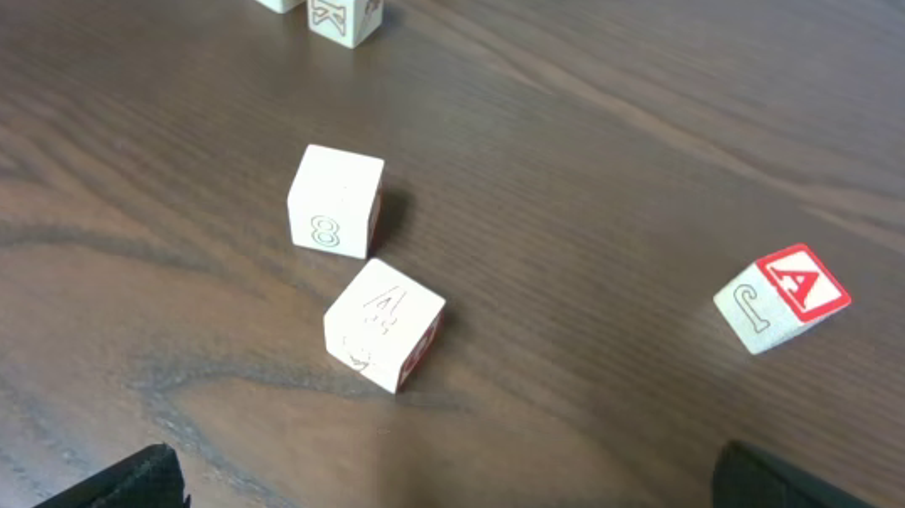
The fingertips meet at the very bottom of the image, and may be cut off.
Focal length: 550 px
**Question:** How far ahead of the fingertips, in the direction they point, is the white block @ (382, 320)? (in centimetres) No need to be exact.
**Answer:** 8

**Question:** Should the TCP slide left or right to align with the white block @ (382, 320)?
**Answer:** left

